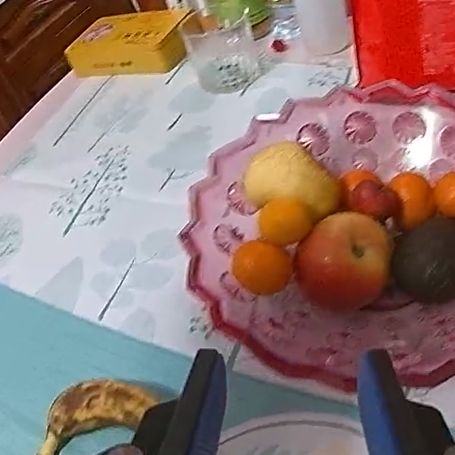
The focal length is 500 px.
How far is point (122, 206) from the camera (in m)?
0.483
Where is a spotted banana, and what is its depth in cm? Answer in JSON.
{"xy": [95, 405], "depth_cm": 31.9}
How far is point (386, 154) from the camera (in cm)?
42.8
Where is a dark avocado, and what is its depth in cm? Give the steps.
Position in the image: (432, 259)
Opposite edges: (431, 217), (431, 304)
Span in pixels = 304 - 217 = 87 px
Physical span: about 6.0 cm
Depth = focal length * physical span / span in pixels = 500 * 6.0 / 87 = 34.5 cm
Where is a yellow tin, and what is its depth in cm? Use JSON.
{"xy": [127, 42], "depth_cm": 62.4}
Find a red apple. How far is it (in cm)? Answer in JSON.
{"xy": [344, 259], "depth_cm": 32.7}
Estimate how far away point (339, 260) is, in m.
0.326
